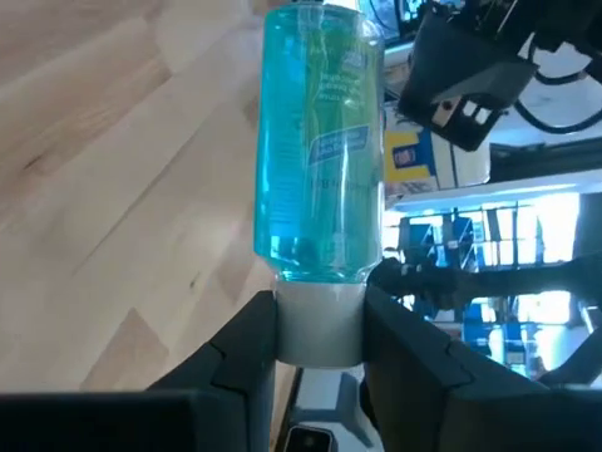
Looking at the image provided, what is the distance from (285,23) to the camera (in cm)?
9.9

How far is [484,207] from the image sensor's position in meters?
4.525

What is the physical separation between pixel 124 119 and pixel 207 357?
0.221 m

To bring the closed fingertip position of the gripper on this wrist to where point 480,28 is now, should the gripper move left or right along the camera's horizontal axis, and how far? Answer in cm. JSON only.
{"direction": "right", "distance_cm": 8.5}

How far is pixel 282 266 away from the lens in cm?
9.6

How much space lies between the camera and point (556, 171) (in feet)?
1.905

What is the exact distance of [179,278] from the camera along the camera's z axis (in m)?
0.280

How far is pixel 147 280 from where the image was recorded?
0.251m

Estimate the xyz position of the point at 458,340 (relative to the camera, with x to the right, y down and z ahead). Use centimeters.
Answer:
(2.8, 2.1, 7.4)

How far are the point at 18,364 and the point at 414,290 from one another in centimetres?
71.2

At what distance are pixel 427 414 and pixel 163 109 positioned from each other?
270 mm

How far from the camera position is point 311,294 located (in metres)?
0.093

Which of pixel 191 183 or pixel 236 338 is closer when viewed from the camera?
pixel 236 338

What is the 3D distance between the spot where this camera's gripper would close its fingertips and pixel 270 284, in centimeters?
30.2

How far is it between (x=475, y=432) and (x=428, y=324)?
3.0 centimetres

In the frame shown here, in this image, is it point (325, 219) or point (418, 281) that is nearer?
point (325, 219)

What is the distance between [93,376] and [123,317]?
35 millimetres

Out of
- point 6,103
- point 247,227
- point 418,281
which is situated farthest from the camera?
point 418,281

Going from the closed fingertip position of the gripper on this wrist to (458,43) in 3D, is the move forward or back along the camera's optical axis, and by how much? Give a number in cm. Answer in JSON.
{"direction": "forward", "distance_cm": 8.7}

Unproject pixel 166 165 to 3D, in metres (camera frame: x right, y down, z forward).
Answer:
(-0.094, -0.042, 0.278)

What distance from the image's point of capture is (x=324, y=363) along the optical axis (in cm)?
9.1

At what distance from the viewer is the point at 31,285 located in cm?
18.2

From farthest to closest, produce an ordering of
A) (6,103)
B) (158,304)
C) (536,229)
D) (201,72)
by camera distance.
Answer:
(536,229) > (201,72) > (158,304) > (6,103)

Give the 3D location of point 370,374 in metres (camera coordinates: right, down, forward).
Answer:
(0.015, 0.033, 0.090)

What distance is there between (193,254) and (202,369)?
0.805 ft

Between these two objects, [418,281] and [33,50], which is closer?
[33,50]

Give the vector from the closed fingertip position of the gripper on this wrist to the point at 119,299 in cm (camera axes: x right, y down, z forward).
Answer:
(-11.0, 2.2, 12.0)
